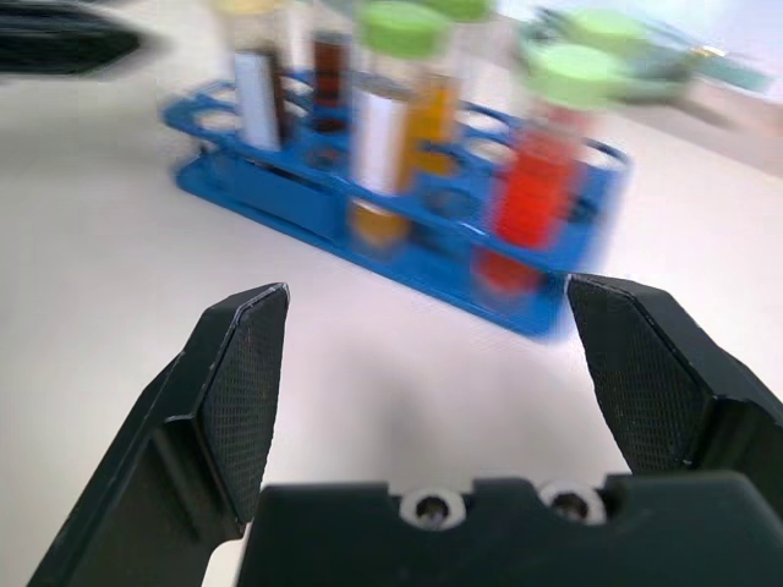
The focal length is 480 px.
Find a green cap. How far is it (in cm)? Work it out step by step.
Position in the image: (395, 29)
Endpoints: (359, 19), (444, 40)
Size in the image = √((444 − 359)² + (40 − 19)²) = 88 px
Actual size ≈ 3.3 cm
Distance from the camera = focal length × actual size / size in the image = 480 × 3.3 / 88 = 18.0 cm
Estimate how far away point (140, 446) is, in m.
0.057
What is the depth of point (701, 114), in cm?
45.3
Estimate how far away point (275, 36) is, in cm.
21.3
